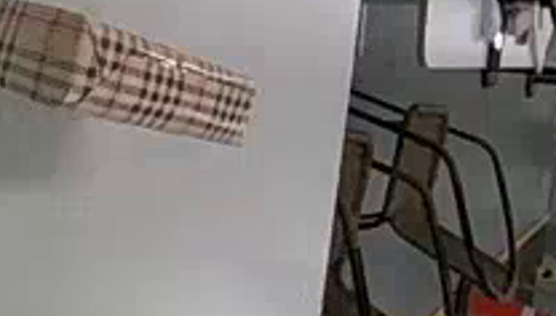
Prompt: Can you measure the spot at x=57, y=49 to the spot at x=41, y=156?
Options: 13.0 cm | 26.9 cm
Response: 13.0 cm

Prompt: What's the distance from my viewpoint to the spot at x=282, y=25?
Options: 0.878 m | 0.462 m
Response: 0.462 m

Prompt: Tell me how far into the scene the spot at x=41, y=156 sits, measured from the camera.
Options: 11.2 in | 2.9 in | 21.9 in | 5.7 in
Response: 11.2 in

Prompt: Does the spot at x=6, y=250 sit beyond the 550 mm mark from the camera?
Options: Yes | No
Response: No

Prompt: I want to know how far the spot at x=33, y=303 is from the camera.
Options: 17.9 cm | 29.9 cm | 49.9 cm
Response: 29.9 cm

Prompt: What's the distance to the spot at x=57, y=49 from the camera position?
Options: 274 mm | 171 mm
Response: 171 mm

